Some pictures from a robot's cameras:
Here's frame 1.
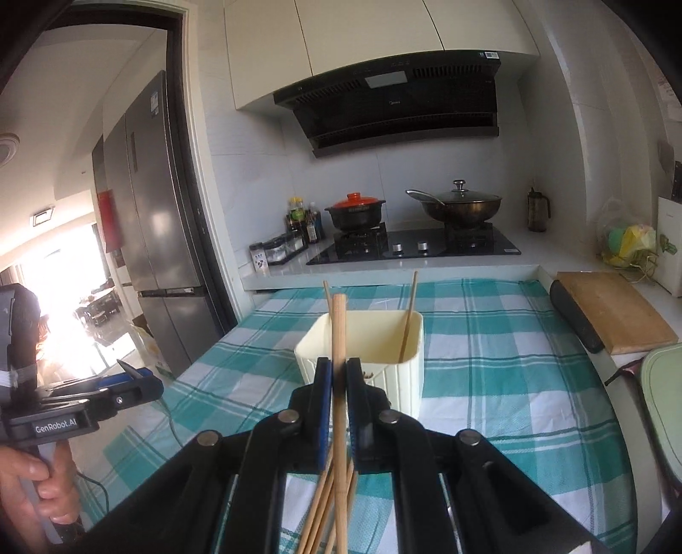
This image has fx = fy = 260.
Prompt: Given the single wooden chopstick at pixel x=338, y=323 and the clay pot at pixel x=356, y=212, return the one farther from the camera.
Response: the clay pot

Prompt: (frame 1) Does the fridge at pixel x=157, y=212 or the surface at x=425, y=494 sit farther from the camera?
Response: the fridge at pixel x=157, y=212

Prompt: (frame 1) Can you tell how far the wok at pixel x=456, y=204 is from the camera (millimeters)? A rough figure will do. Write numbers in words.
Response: seven hundred fifty-five millimetres

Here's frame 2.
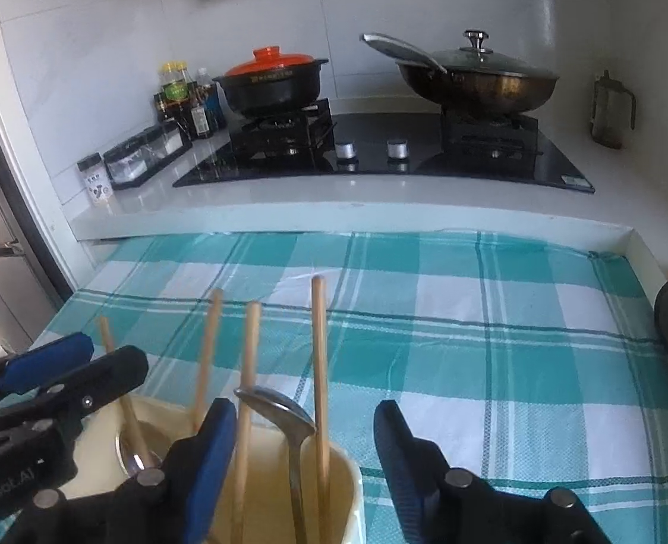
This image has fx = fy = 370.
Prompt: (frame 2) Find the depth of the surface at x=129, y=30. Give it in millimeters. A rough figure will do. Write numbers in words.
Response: seven hundred seventeen millimetres

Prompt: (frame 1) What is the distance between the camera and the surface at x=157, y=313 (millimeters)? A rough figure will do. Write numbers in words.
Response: one thousand two hundred ninety-seven millimetres

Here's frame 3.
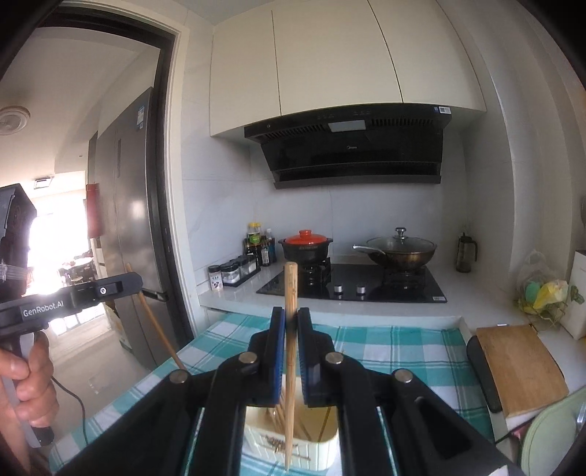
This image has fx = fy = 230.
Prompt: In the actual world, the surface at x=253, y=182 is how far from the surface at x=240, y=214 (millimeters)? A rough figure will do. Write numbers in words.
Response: two hundred forty-eight millimetres

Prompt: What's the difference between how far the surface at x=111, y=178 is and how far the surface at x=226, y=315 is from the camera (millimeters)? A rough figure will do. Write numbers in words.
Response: one hundred forty-two millimetres

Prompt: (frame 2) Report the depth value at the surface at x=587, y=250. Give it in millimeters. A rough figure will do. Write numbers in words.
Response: four hundred thirty-two millimetres

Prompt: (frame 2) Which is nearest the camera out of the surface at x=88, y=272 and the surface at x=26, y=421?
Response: the surface at x=26, y=421

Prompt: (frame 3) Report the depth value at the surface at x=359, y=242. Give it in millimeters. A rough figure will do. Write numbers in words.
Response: one thousand one hundred ninety-three millimetres

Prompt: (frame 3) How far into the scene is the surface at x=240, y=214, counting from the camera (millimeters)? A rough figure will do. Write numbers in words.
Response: one thousand two hundred forty millimetres

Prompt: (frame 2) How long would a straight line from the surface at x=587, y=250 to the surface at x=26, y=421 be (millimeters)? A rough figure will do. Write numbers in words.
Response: five hundred eighty-eight millimetres

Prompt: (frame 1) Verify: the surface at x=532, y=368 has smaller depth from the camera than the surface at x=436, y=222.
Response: yes

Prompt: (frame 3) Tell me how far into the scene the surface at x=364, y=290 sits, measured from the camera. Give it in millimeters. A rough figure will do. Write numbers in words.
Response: seven hundred ninety-seven millimetres

